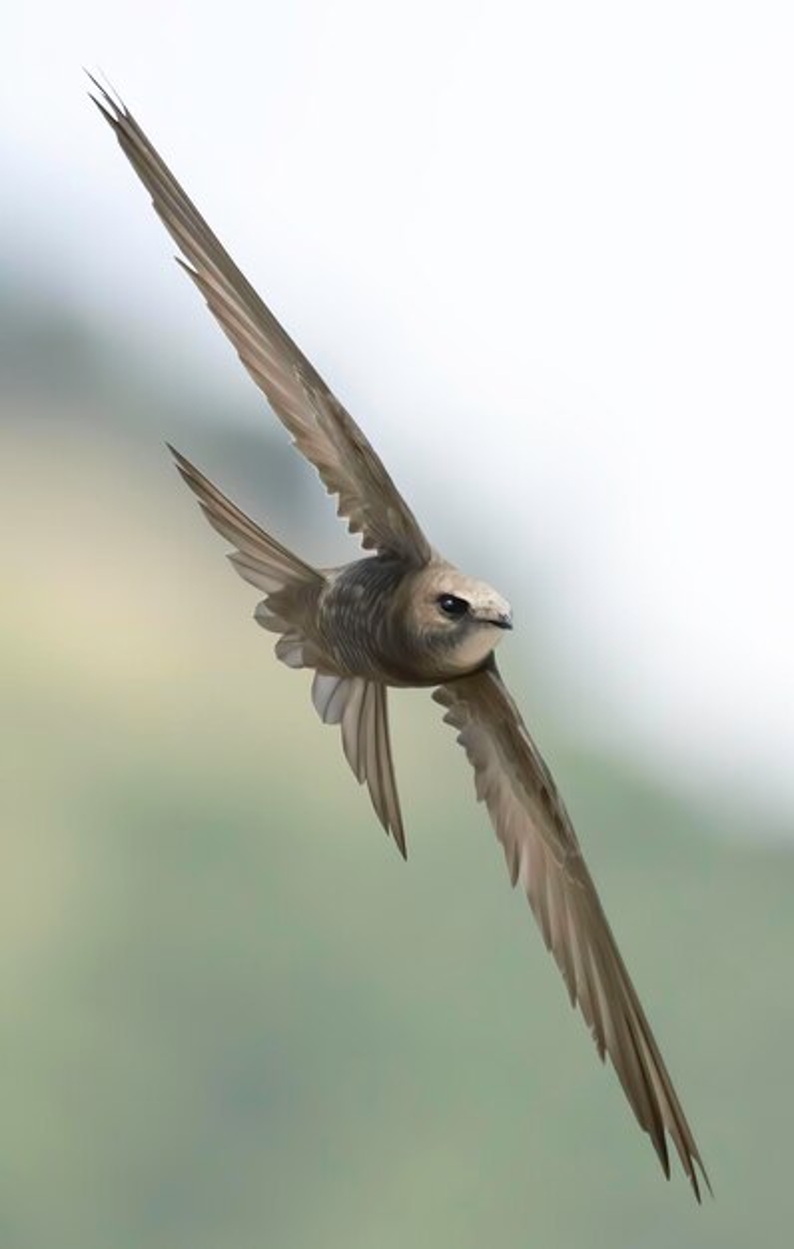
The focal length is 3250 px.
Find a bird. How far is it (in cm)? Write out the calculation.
Location: (403, 645)
Edge pixels: (92, 78), (699, 1196)
Span in the image = sqrt((699 - 92)^2 + (1196 - 78)^2) = 1272 px
Physical span ≈ 41.0 cm
Distance = focal length * physical span / span in the image = 3250 * 41.0 / 1272 = 104.8 cm
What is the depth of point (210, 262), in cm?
98.7
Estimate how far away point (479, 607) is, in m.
0.95
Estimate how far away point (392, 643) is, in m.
0.98
